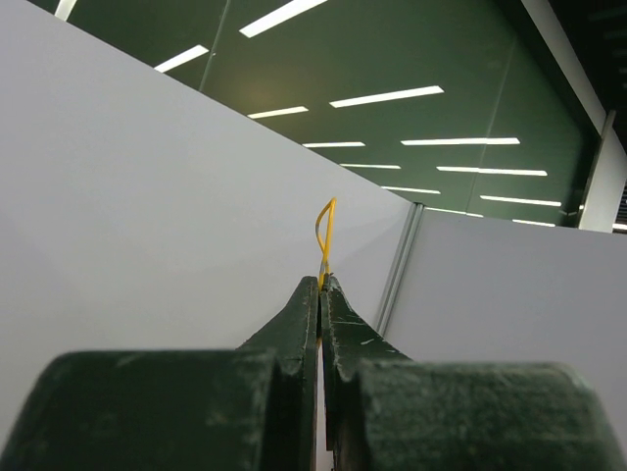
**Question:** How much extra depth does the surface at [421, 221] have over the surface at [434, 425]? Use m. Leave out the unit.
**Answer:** 1.09

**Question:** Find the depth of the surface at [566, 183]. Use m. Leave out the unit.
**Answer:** 2.37

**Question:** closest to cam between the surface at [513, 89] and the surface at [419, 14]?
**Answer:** surface at [419, 14]

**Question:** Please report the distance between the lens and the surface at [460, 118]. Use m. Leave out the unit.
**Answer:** 1.63

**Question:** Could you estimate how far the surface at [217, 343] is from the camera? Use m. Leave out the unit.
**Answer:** 0.75

